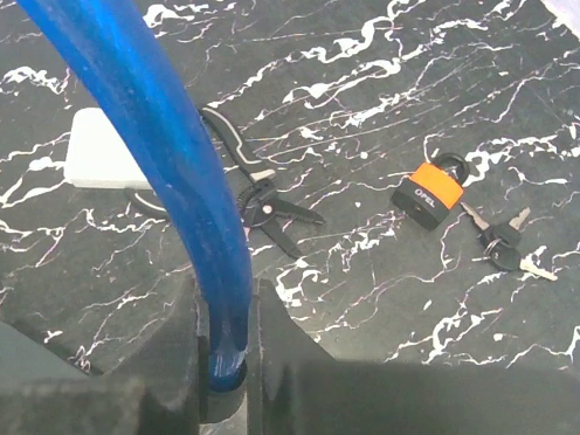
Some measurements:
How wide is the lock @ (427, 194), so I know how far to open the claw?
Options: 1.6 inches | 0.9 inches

1.6 inches

